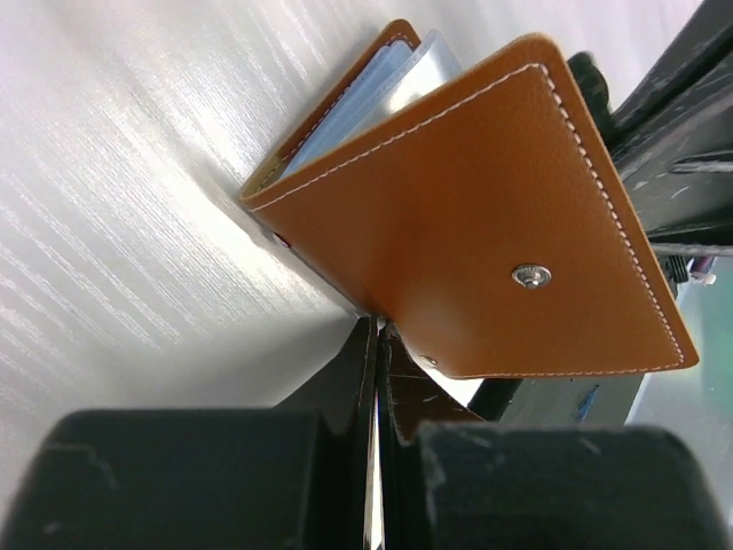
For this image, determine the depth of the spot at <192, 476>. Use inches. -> Roughly 1.2 inches from the viewpoint.
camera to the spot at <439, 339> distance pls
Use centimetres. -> Approximately 14.8 centimetres.
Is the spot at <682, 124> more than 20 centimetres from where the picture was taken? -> no
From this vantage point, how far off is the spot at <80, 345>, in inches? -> 4.0 inches from the camera.
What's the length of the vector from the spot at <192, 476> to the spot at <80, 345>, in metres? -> About 0.089 metres apart.
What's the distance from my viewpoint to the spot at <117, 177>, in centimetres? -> Roughly 10.3 centimetres from the viewpoint.
